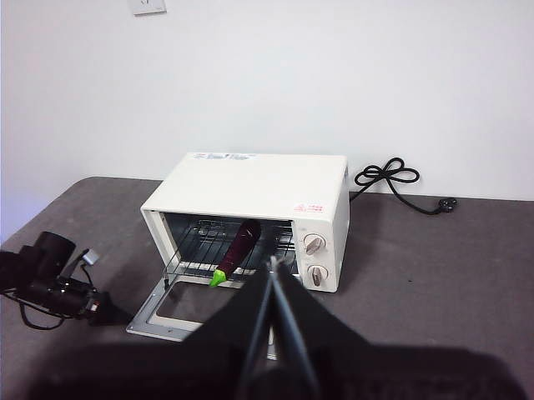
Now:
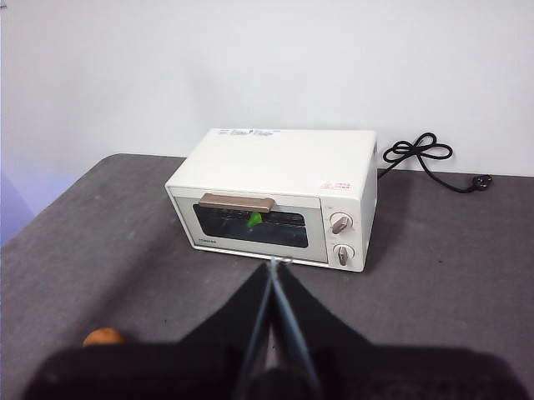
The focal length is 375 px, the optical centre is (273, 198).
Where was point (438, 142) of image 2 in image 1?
[406, 166]
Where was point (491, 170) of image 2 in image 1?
[456, 193]
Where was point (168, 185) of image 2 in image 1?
[143, 208]
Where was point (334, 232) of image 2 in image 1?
[308, 253]
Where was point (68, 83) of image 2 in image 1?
[44, 107]
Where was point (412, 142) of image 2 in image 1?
[381, 167]
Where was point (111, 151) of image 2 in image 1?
[85, 174]
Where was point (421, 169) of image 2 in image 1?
[391, 192]
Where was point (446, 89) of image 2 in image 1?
[412, 117]
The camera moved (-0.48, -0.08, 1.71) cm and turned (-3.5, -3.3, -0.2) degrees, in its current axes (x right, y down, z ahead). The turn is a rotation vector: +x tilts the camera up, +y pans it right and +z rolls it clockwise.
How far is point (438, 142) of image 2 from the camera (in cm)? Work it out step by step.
Match in image 1: (406, 166)
Lens distortion: small
Without the rotation = (406, 166) rotated by (3.5, 3.3, 0.2) degrees = (432, 142)
Shift in x = 432 - 438 = -6 px, too small to triangulate
Estimated depth ≈ 86.7 cm
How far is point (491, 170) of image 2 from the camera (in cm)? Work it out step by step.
Match in image 1: (456, 193)
Lens distortion: small
Without the rotation = (456, 193) rotated by (3.5, 3.3, 0.2) degrees = (484, 170)
Shift in x = 484 - 491 = -7 px, too small to triangulate
Estimated depth ≈ 87.2 cm
